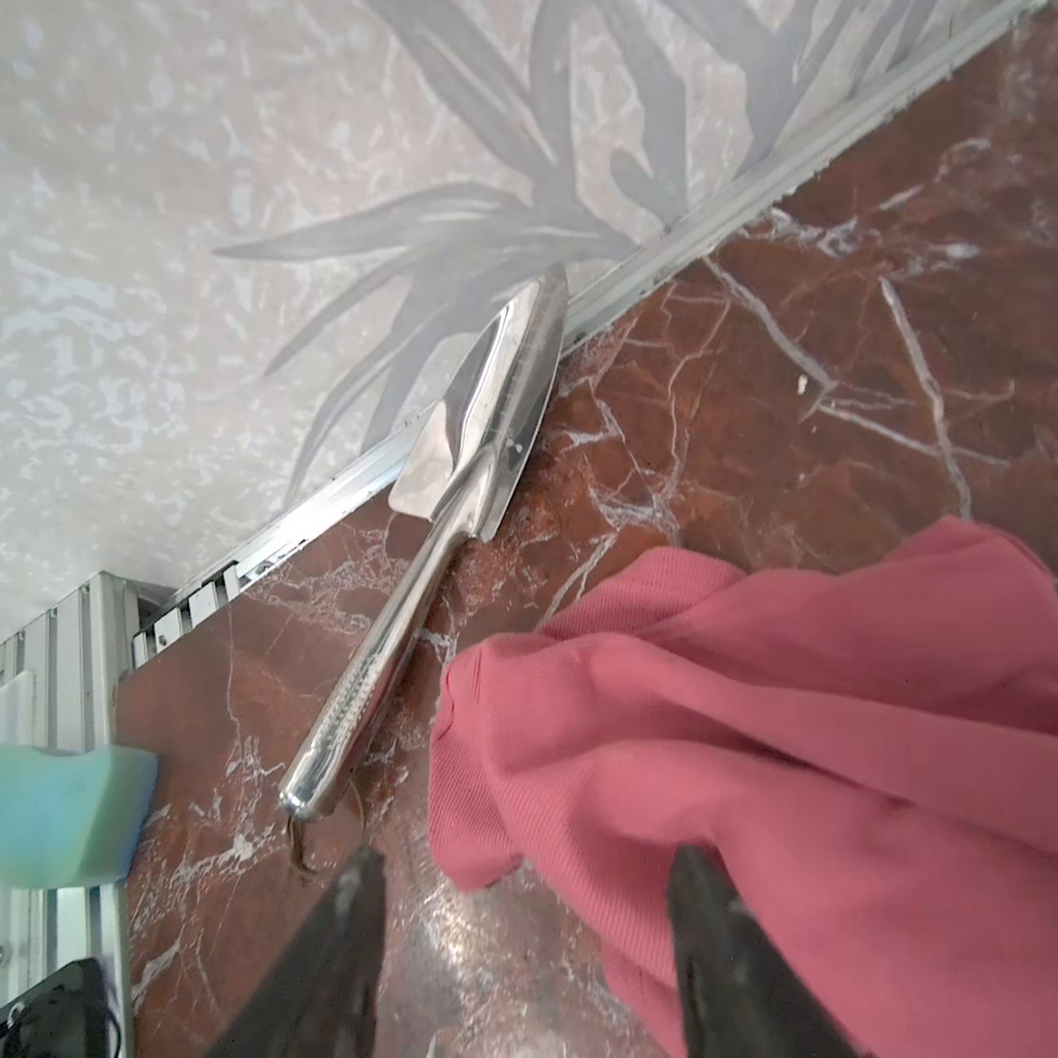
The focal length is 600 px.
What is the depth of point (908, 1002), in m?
0.157
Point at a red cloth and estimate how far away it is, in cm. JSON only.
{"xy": [1049, 850], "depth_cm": 15.4}
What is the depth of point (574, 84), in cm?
31.9
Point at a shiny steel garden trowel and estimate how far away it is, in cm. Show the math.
Pixel: (456, 482)
Edge pixels: (293, 816), (562, 270)
Apparent size = sqrt((562 - 293)^2 + (816 - 270)^2) = 609 px
Physical size ≈ 28.9 cm
Distance from the camera = focal length * physical size / apparent size = 600 * 28.9 / 609 = 28.5 cm
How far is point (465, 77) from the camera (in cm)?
29.6
